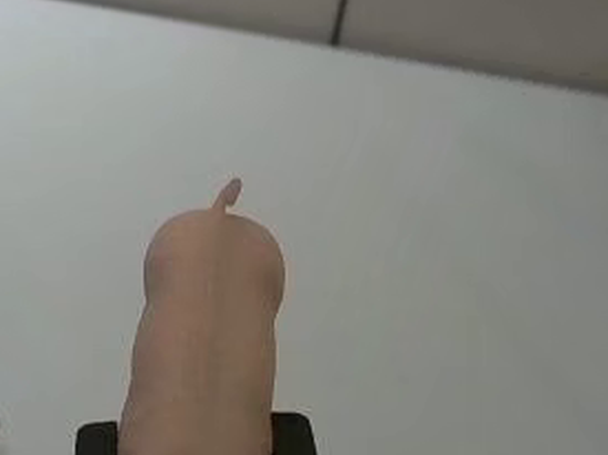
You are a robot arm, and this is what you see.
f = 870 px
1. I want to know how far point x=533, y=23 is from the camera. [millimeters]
Around 494 millimetres.
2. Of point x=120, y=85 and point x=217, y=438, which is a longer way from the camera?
Looks like point x=120, y=85.
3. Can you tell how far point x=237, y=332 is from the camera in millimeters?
Roughly 165 millimetres.
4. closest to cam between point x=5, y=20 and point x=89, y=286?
Point x=89, y=286 sits closer.
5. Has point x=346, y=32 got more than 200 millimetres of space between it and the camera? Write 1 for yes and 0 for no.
1
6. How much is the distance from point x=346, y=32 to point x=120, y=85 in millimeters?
Around 141 millimetres, point to point.
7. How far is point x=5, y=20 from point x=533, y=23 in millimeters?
Roughly 287 millimetres in a straight line.
